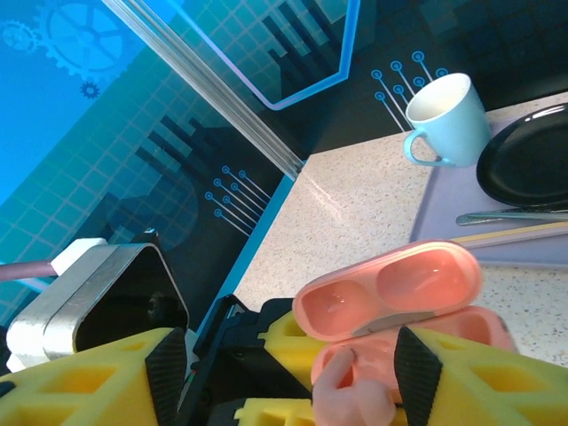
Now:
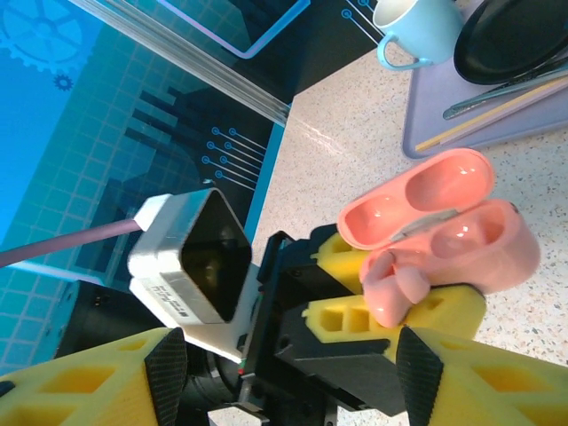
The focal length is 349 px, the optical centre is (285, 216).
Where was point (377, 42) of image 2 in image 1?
[404, 129]
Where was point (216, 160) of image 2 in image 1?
[219, 198]
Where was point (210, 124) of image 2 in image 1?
[222, 162]
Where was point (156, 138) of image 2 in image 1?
[165, 164]
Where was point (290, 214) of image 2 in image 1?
[280, 273]
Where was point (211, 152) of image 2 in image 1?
[216, 189]
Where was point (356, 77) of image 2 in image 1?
[375, 155]
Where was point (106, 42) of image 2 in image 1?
[143, 62]
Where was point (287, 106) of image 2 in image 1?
[302, 162]
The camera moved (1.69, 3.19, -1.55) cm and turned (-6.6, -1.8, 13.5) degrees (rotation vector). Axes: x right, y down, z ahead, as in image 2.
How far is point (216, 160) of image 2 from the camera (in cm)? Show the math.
In image 1: (219, 198)
Lens distortion: small
Corrected for the turn = (219, 198) rotated by (6.6, 1.8, -13.5) degrees = (222, 173)
Disparity in y = 173 − 160 = 13 px
Pixels from centre = 173 − 216 = -43 px
Depth = (focal length × move down − pixels from centre × move ahead) / disparity = (349 × 3.19 − (-43) × (-1.55)) / 13 = (1113.31 − 66.65) / 13 = 1046.66 / 13 = 80.5 cm
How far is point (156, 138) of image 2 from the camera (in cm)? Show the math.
In image 1: (165, 164)
Lens distortion: small
Corrected for the turn = (165, 164) rotated by (6.6, 1.8, -13.5) degrees = (161, 152)
Disparity in y = 152 − 138 = 14 px
Pixels from centre = 152 − 216 = -64 px
Depth = (focal length × move down − pixels from centre × move ahead) / disparity = (349 × 3.19 − (-64) × (-1.55)) / 14 = (1113.31 − 99.2) / 14 = 1014.11 / 14 = 72.4 cm
